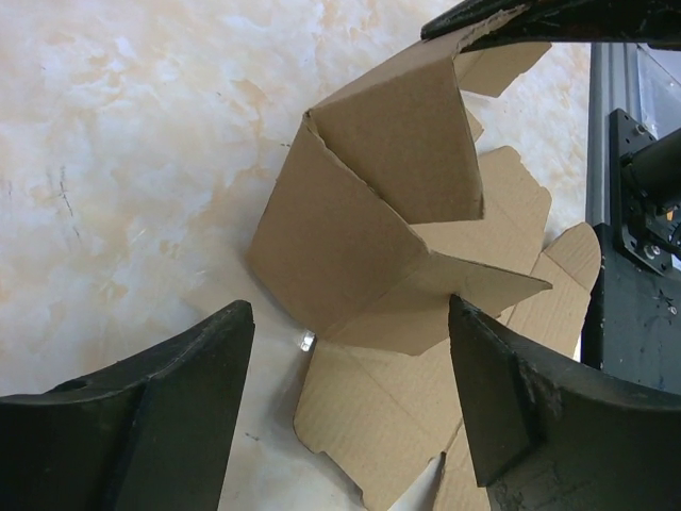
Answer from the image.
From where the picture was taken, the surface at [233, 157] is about 0.216 meters away.
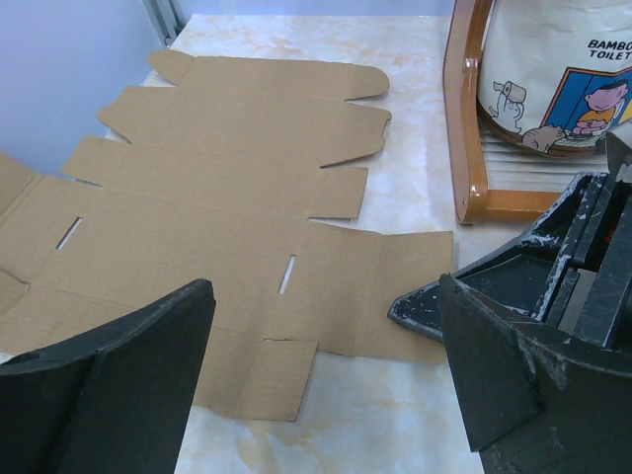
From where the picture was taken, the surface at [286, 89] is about 0.370 meters away.
